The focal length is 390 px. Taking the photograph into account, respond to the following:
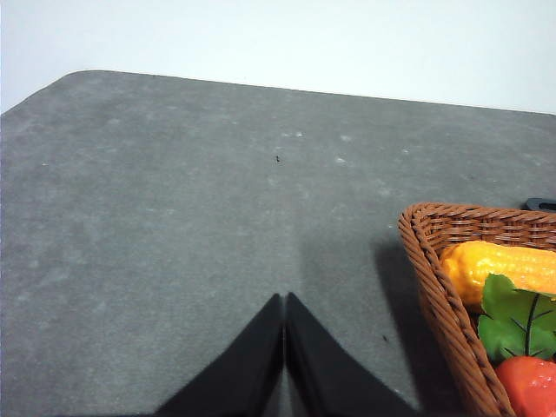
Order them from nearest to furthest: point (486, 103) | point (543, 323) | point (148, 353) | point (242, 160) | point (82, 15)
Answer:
point (543, 323) < point (148, 353) < point (242, 160) < point (82, 15) < point (486, 103)

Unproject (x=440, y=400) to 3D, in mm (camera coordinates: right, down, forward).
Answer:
(89, 113, 233)

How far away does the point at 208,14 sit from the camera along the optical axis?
649 millimetres

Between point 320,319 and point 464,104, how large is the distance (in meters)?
0.630

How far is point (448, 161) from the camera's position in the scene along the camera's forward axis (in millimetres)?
527

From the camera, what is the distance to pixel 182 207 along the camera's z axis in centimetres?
37.1

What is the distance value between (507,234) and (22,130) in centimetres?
51.7

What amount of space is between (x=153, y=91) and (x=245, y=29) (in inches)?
7.30

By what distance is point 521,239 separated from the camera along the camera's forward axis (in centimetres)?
30.3

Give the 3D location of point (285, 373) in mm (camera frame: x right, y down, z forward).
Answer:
(-1, 51, 123)

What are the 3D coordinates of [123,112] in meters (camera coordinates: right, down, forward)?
(-0.228, -0.132, 0.547)

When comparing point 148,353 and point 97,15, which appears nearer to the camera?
point 148,353

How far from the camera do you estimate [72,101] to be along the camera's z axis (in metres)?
0.563

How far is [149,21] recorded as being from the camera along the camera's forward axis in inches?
25.68

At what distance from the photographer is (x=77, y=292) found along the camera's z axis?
0.273 meters

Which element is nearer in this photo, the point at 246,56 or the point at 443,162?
the point at 443,162

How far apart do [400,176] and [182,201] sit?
25.8 cm

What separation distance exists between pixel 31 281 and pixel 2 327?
4.0 cm

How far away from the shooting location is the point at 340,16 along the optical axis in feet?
2.154

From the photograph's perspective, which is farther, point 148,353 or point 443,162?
point 443,162

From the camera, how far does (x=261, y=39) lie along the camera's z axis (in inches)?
26.48

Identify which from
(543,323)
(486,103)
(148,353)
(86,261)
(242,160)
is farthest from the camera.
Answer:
(486,103)

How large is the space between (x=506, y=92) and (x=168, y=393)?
770 millimetres
